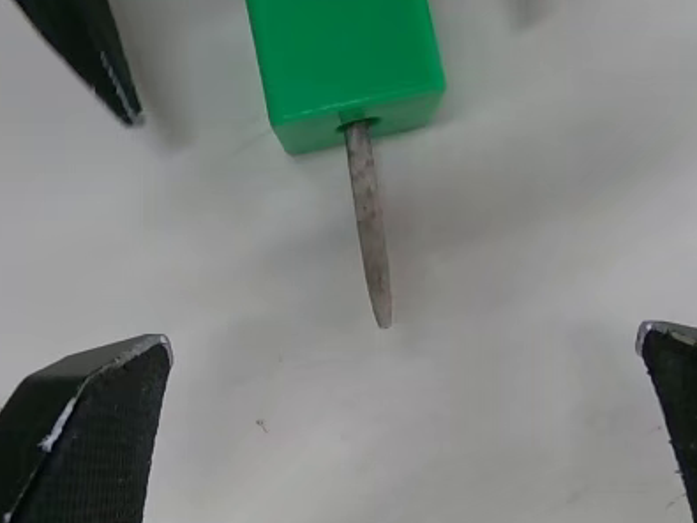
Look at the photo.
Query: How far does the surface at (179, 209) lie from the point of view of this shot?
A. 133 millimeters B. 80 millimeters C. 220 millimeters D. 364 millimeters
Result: A
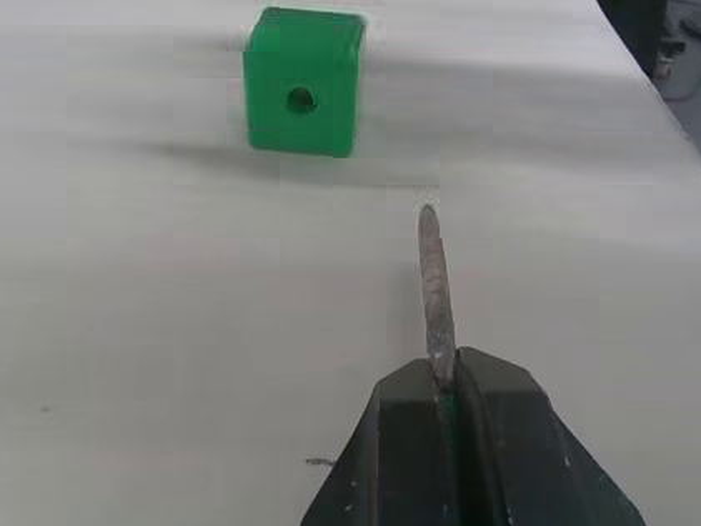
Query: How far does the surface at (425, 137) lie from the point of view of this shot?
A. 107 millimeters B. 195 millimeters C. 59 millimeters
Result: B
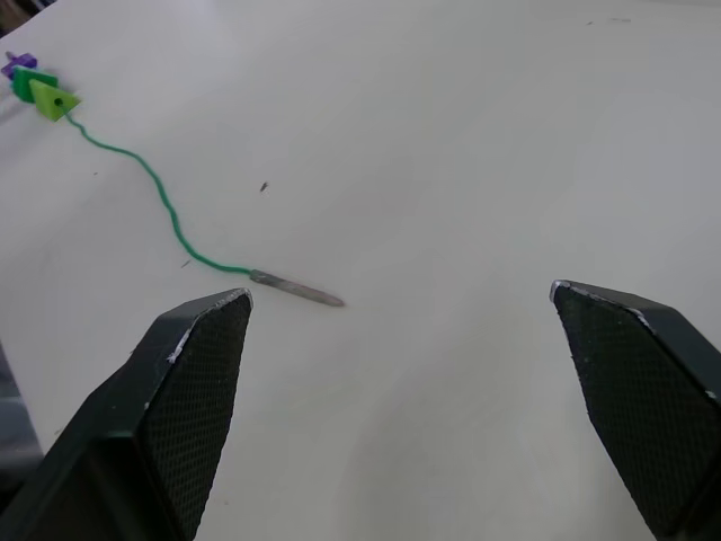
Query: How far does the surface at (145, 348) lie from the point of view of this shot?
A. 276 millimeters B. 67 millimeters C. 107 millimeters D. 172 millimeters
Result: B
